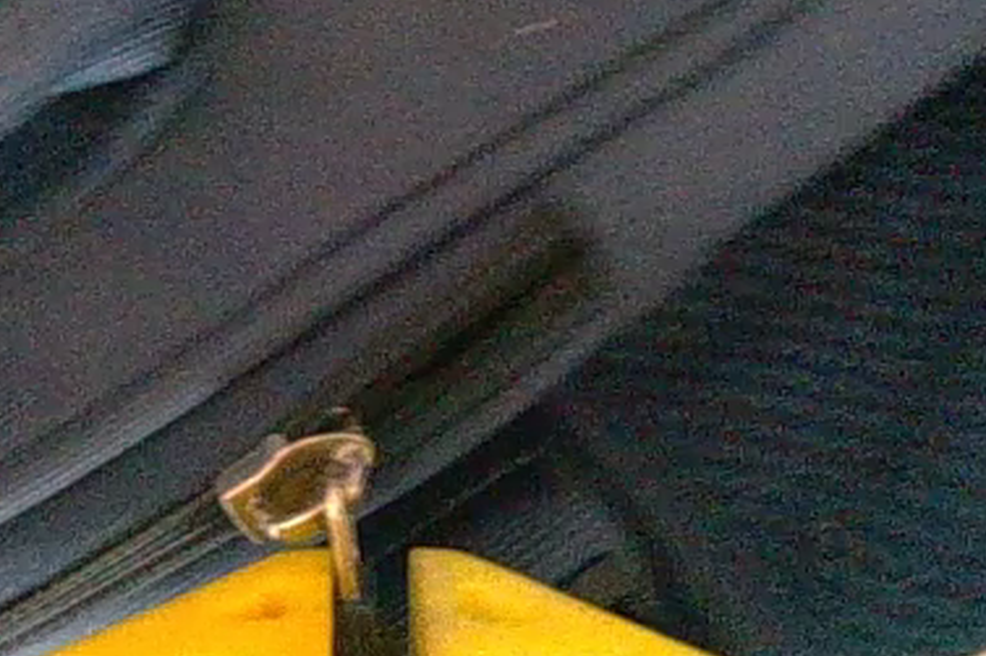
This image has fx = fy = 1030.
- What is the distance that the fingertips are from the zip track near (87,573)?
A) 2.9 cm
B) 1.6 cm
C) 5.3 cm
D) 0.9 cm
- A
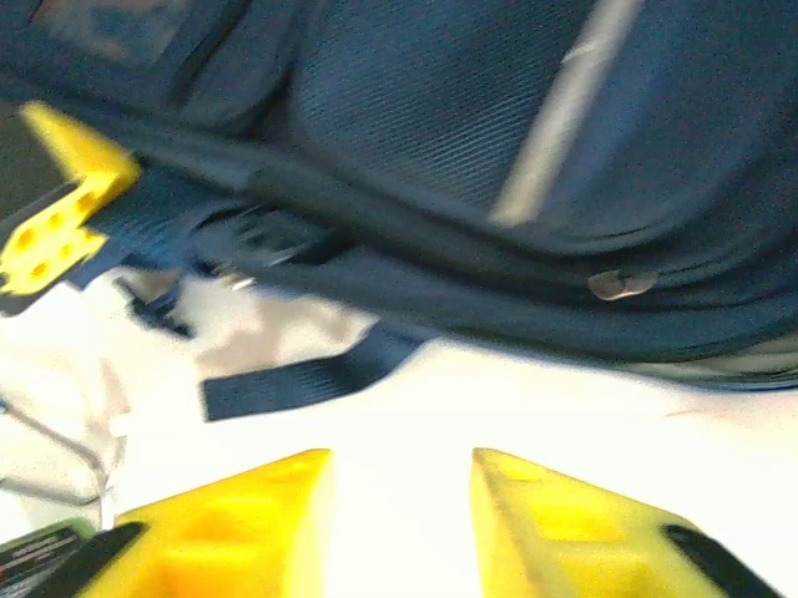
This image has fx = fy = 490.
- What is the distance that the fingertips are from the loose dark strap near (311,375)?
A) 32.8 cm
B) 17.0 cm
- B
